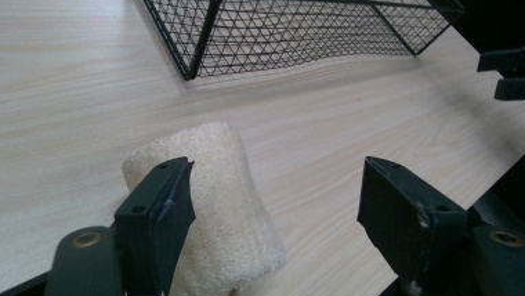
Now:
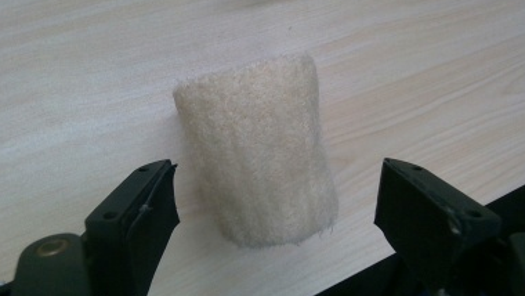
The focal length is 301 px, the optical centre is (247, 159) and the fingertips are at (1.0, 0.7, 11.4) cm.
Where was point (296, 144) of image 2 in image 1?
[234, 185]
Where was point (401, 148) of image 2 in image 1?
[330, 215]
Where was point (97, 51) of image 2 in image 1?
[48, 150]
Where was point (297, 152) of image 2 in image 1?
[236, 192]
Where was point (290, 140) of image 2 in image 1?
[228, 182]
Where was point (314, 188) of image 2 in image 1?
[256, 224]
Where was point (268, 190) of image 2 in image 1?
[215, 225]
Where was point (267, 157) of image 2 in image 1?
[210, 197]
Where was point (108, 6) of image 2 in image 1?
[63, 117]
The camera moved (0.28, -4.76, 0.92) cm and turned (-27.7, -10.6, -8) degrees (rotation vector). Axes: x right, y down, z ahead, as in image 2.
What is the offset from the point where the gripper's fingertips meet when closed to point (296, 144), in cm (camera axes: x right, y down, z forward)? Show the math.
Same point in image 1: (234, 185)
Lens distortion: small
With the camera's turn undone = (234, 185) rotated by (27.7, 10.6, 8) degrees = (299, 34)
Disparity in y = 34 - 144 = -110 px
Pixels from centre = 34 - 159 = -125 px
Depth = (focal length * move down - pixels from centre * move ahead) / disparity = (301 * (-4.76) - (-125) * 0.92) / (-110) = (-1432.76 - (-115)) / (-110) = -1317.76 / (-110) = 12.0 cm
Right of the camera = (x - centre x) * depth / focal length = (296 - 247) * 12.0 / 301 = 2.0 cm
Down from the camera = (y - centre y) * depth / focal length = (144 - 159) * 12.0 / 301 = -0.6 cm
Offset = (right, down, depth) - fingertips = (2.0, -0.6, 12.0) - (1.0, 0.7, 11.4) = (1.0, -1.3, 0.6) cm
Between the fingers? maybe
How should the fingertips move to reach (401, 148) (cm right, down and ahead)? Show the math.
Same point in image 1: (330, 215)
Lens distortion: small
With the camera's turn undone = (330, 215) rotated by (27.7, 10.6, 8) degrees = (398, 82)
Disparity in y = 82 - 148 = -66 px
Pixels from centre = 82 - 159 = -77 px
Depth = (focal length * move down - pixels from centre * move ahead) / disparity = (301 * (-4.76) - (-77) * 0.92) / (-66) = (-1432.76 - (-70.84)) / (-66) = -1361.92 / (-66) = 20.6 cm
Right of the camera = (x - centre x) * depth / focal length = (401 - 247) * 20.6 / 301 = 10.5 cm
Down from the camera = (y - centre y) * depth / focal length = (148 - 159) * 20.6 / 301 = -0.8 cm
Offset = (right, down, depth) - fingertips = (10.5, -0.8, 20.6) - (1.0, 0.7, 11.4) = (9.5, -1.5, 9.2) cm
Between the fingers? no
